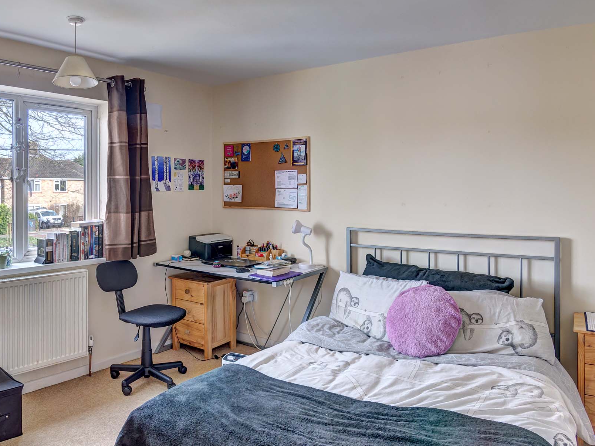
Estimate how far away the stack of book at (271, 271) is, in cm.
362.5
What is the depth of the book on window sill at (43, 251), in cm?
347.9
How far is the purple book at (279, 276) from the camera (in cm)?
354.3
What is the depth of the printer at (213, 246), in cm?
434.8
